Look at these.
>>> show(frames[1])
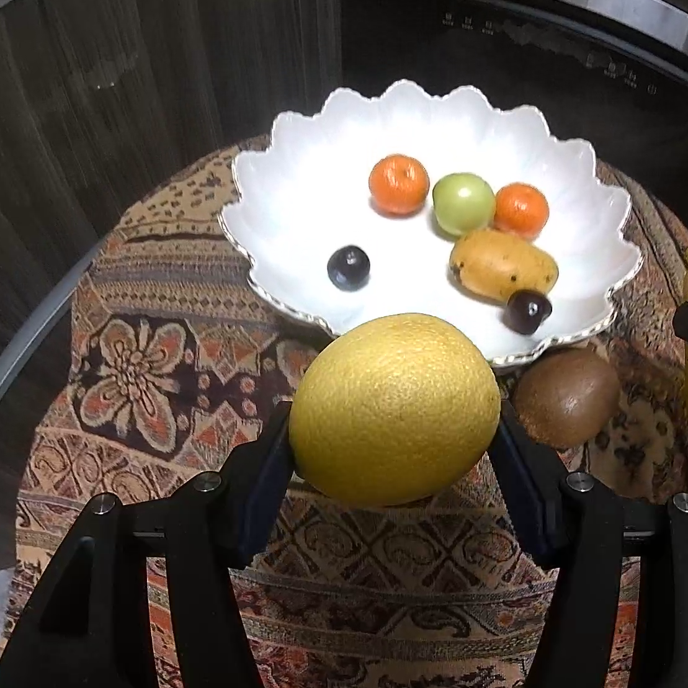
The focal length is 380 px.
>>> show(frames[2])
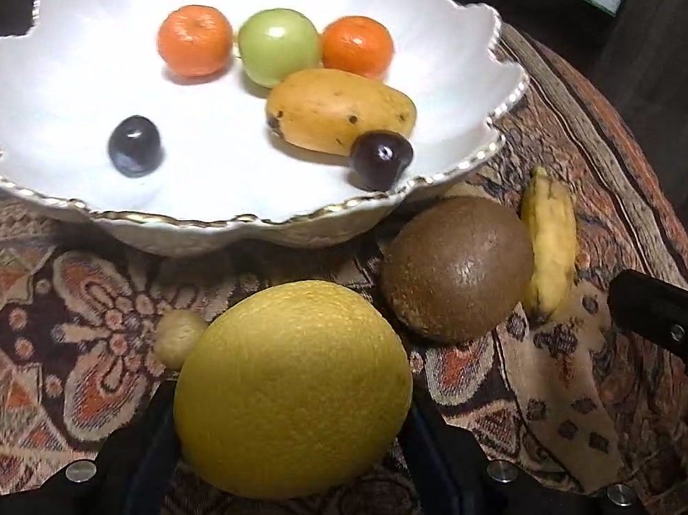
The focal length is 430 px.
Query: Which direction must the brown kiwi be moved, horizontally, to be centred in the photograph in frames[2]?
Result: left
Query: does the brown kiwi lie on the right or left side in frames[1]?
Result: right
